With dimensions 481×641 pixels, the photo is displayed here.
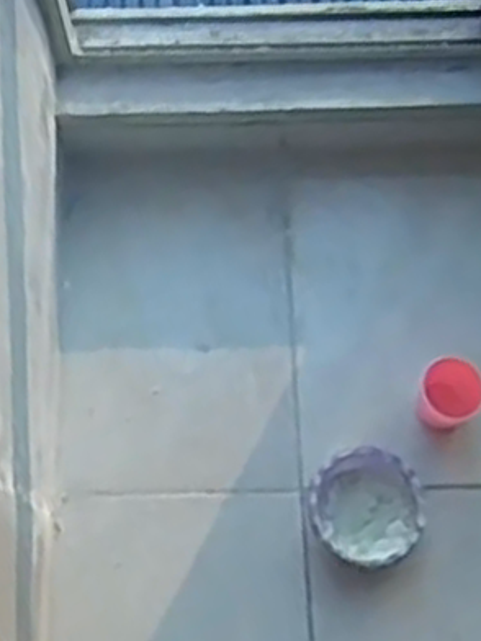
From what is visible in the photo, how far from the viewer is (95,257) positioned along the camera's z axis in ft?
4.643

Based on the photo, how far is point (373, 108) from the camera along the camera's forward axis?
1.415 m

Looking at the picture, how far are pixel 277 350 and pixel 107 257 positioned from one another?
244mm

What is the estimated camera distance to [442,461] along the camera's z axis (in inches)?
54.27

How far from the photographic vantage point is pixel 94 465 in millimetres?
1350

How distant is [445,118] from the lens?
142.9cm

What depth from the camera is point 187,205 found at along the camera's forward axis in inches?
55.72

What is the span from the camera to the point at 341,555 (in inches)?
51.23

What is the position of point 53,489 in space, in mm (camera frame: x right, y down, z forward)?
(-218, 194, 1322)

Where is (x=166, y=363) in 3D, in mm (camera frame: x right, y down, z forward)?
(-93, 52, 1402)

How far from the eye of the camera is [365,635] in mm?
1302

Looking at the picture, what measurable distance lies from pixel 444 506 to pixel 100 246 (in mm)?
515

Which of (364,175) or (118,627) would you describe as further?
(364,175)

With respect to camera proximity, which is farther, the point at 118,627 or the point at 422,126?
the point at 422,126

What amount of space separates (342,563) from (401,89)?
580 mm

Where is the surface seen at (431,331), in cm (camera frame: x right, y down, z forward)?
(23.7, 1.0, 142.7)

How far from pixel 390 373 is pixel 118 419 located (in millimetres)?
337

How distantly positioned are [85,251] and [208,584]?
427mm

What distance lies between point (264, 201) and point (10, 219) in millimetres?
457

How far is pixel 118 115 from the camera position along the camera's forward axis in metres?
1.378
